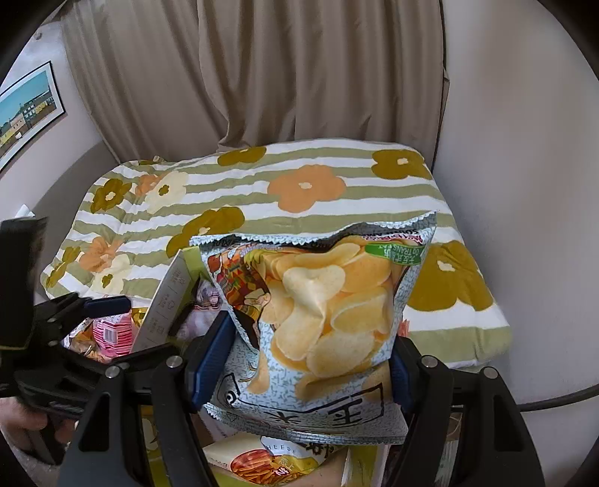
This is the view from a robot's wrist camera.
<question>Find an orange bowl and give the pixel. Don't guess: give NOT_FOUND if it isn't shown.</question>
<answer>NOT_FOUND</answer>
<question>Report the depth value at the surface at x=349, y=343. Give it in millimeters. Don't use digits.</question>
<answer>Sixty-nine millimetres.</answer>
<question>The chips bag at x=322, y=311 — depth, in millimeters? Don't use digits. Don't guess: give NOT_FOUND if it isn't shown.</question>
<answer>Seventy millimetres.</answer>
